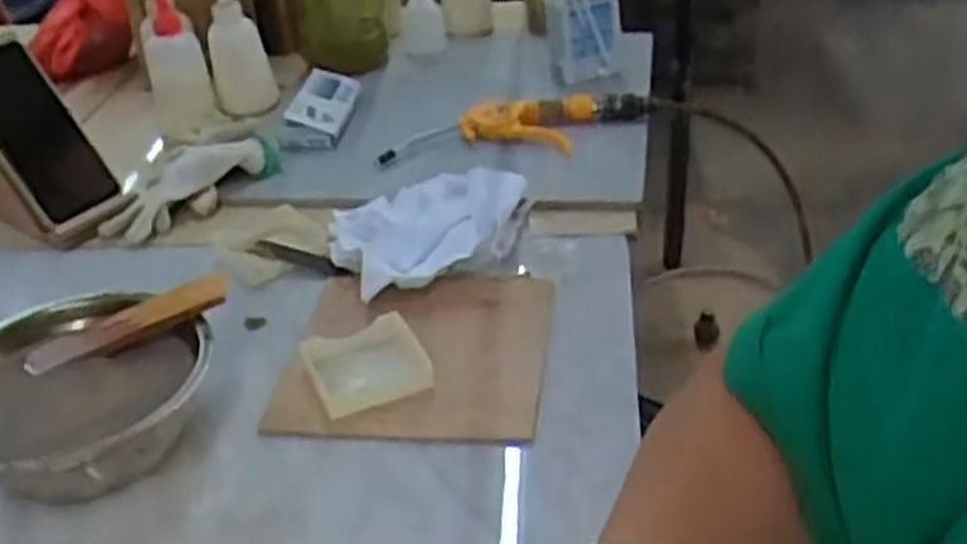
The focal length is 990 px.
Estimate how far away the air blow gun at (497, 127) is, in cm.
95.6
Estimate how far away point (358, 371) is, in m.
0.68
